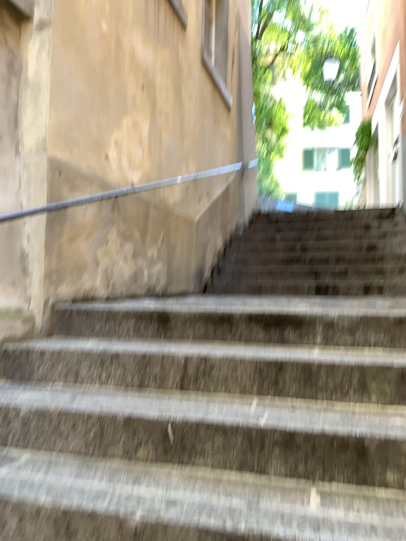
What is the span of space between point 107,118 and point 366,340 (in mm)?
2035

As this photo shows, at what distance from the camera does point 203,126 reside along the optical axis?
4.95 m

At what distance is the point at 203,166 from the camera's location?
192 inches

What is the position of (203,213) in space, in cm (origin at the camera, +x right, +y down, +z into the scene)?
(-1, -60, 485)

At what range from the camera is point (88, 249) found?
102 inches

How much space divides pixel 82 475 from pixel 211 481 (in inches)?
15.6

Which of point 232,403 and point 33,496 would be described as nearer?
point 33,496

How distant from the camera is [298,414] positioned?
1.51 metres

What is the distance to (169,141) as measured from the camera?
12.8 ft

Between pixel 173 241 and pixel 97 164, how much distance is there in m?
1.39

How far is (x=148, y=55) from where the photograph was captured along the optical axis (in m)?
3.50

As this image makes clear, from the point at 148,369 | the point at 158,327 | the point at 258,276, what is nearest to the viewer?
the point at 148,369

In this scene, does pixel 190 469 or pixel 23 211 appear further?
pixel 23 211

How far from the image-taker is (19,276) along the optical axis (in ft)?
7.08

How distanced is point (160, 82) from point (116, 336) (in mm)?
2469

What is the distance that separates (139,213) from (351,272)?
251 centimetres

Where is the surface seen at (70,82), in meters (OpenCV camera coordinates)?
(-0.73, -1.02, 2.47)

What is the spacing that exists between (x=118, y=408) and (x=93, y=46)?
7.15 ft

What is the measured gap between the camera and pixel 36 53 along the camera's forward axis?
2316mm

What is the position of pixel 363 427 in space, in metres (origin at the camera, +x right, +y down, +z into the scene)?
(0.50, 0.49, 1.40)

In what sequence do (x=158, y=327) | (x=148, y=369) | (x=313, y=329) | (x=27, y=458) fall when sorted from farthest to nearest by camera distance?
(x=158, y=327) > (x=313, y=329) > (x=148, y=369) > (x=27, y=458)

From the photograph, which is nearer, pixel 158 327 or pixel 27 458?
pixel 27 458

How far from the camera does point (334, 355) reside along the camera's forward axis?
1668mm
